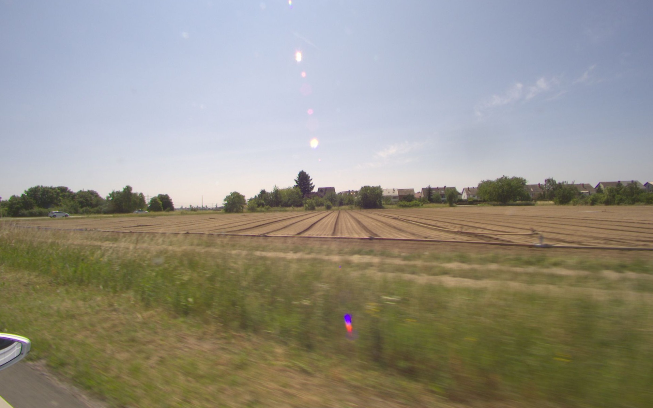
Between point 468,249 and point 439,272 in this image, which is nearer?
point 439,272

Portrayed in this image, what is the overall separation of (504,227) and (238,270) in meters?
21.0

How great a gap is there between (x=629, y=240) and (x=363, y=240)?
34.5 feet

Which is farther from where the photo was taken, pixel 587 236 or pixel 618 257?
pixel 587 236

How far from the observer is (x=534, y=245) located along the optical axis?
38.9 ft

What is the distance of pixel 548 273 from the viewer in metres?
6.33

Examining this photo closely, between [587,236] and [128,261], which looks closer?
[128,261]

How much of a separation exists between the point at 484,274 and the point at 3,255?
1381 centimetres

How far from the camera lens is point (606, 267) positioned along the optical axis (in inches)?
279

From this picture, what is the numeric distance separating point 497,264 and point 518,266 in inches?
21.8

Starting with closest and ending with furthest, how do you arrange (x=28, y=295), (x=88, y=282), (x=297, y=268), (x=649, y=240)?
(x=297, y=268), (x=28, y=295), (x=88, y=282), (x=649, y=240)

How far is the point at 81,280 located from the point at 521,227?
22236 mm

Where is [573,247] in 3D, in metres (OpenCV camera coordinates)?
(8.43, 1.42, 11.39)

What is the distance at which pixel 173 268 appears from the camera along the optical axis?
21.9ft

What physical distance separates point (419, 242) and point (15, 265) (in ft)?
42.0

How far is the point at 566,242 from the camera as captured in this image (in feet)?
43.3

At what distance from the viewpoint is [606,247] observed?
36.9ft

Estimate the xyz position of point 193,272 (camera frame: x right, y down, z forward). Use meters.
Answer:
(-2.54, 1.26, 6.38)

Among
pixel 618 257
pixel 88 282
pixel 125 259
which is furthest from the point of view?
pixel 618 257

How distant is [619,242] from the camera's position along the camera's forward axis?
13118 mm

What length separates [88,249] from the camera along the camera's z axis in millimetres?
8647

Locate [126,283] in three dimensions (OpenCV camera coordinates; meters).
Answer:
(-3.97, 1.51, 6.61)

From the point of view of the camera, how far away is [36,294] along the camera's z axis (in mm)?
6394
